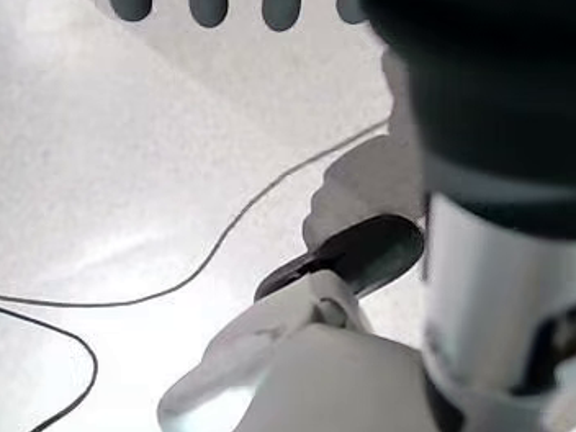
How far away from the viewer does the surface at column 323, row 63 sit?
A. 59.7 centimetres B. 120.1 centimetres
A.
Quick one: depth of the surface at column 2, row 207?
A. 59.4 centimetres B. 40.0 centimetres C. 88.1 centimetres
A.
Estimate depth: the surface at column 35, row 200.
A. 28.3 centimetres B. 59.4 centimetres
B.
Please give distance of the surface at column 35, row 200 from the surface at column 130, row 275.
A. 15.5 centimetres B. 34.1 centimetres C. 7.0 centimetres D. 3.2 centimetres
A.
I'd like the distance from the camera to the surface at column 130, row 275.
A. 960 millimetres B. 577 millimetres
B.
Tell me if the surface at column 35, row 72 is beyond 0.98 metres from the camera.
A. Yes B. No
B.
